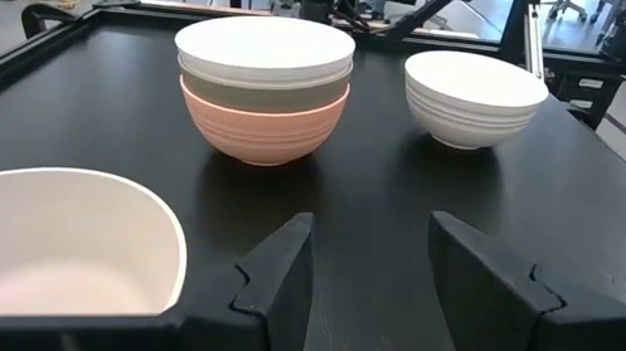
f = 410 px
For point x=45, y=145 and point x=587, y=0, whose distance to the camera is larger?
Probably point x=587, y=0.
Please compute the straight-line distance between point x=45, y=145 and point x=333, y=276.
Close to 30.4 cm.
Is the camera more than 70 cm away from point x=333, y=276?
No
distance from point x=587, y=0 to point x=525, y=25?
~490.0 cm
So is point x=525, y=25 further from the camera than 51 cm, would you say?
Yes
